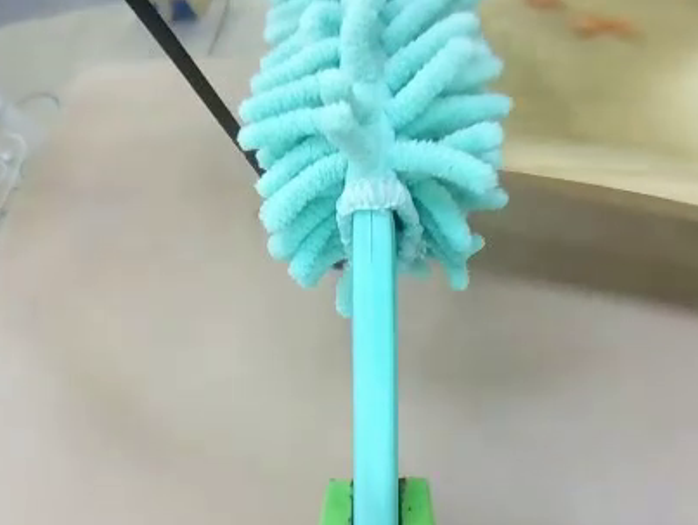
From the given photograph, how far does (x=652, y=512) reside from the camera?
34.6cm

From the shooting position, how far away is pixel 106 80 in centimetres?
66.7

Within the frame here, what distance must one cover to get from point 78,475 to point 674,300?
48.6 cm

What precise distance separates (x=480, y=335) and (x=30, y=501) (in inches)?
16.06

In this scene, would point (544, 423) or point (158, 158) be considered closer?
point (544, 423)

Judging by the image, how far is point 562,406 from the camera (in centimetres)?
39.2

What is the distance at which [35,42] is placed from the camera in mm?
2445

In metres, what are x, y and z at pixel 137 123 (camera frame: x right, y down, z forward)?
(-0.218, -0.148, 0.616)

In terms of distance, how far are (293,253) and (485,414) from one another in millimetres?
290

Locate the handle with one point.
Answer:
(374, 406)

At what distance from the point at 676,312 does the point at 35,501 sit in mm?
539

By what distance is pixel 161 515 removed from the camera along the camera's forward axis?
0.43 meters

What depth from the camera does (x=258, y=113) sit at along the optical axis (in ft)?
0.49

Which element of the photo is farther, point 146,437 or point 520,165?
point 146,437

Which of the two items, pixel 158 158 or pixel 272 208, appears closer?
pixel 272 208

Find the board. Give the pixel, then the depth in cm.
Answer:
(655, 120), 28.1 cm

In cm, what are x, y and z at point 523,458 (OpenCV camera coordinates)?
(11.6, 12.6, 38.4)

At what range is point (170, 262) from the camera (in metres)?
0.53

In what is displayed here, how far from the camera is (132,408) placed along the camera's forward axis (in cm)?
48.0
